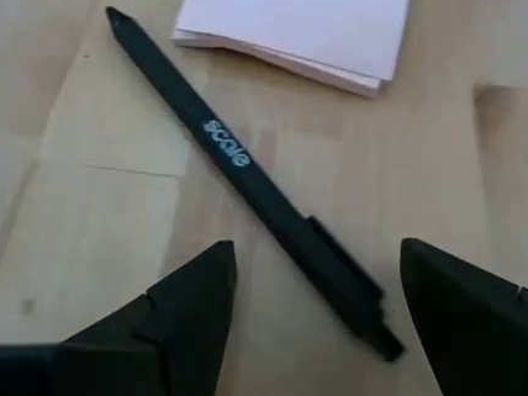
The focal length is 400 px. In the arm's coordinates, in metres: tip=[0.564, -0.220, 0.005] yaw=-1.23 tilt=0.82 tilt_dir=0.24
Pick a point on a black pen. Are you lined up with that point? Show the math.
Black pen: at (249, 179)
Where the gripper would land, going straight down: (314, 253)
Error right in the image: about -0.018 m
Error up in the image: about 0.017 m
Image right, in the arm's axes = (cos(yaw), sin(yaw)) = (cos(-1.23), sin(-1.23)) = (0.334, -0.942)
Image up, in the arm's axes = (-sin(yaw), cos(yaw)) = (0.942, 0.334)
Move = error right * image right + error up * image up = -0.018 * (0.334, -0.942) + 0.017 * (0.942, 0.334) = (0.010, 0.023) m
Target = tip + move = (0.564, -0.220) + (0.010, 0.023) = (0.574, -0.197) m
Length of the move = sqrt(0.010^2 + 0.023^2) = 0.025 m
Lined up (within 0.02 m)? 0.025 >= 0.02, so no
